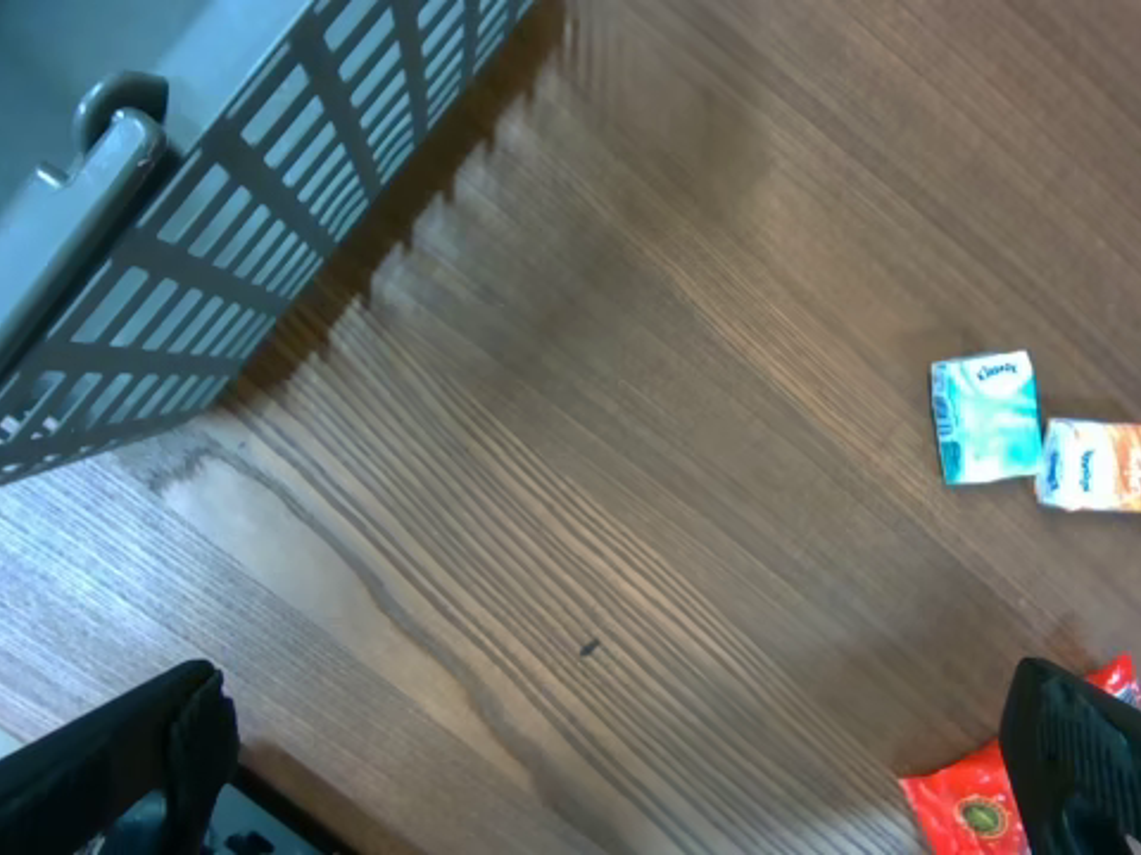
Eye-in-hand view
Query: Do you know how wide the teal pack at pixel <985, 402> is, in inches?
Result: 2.2 in.
